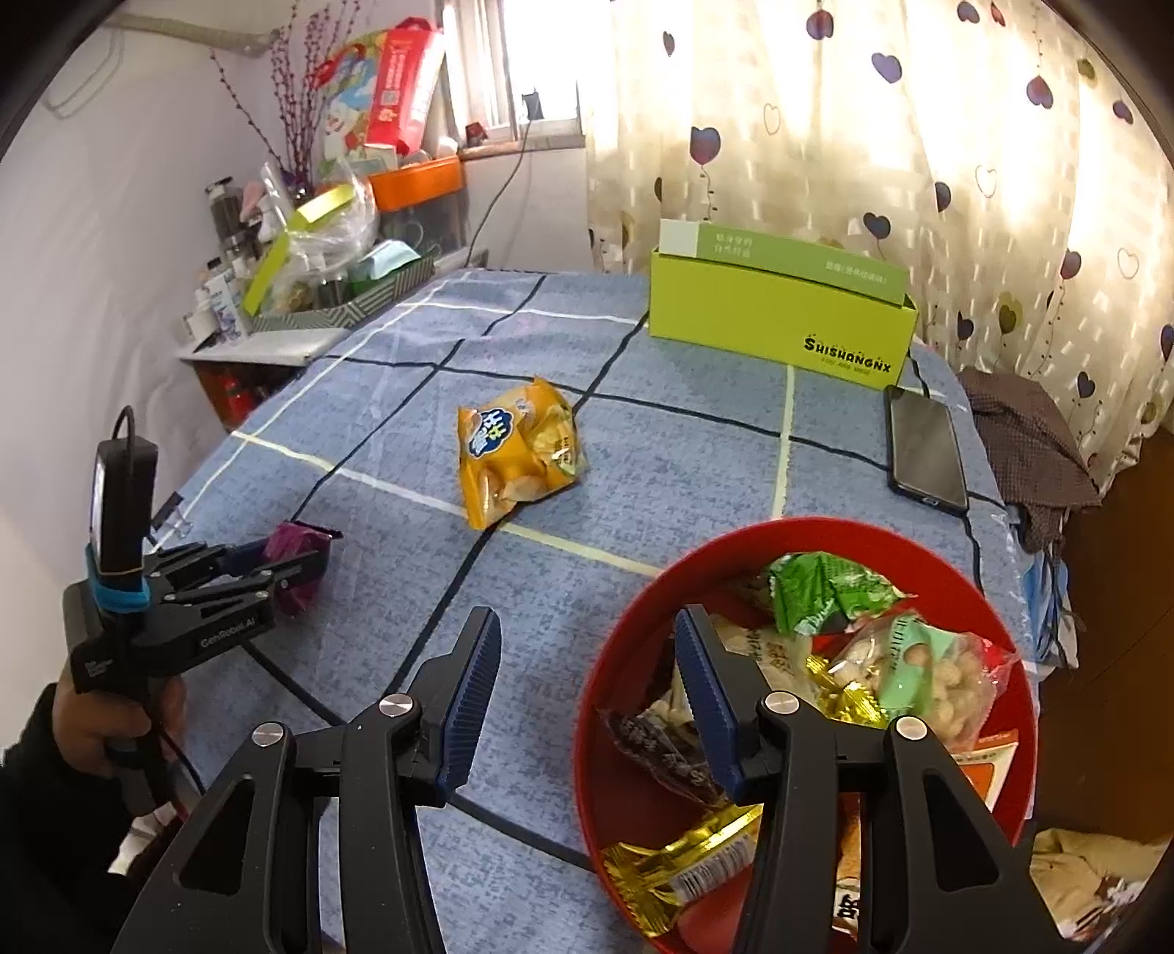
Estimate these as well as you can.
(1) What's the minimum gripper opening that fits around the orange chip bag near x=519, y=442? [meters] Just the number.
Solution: 0.082
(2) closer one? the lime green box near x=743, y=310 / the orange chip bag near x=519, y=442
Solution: orange chip bag
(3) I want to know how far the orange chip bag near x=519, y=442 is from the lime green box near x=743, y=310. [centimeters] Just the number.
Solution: 27.3
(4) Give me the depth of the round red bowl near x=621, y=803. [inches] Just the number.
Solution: 6.3
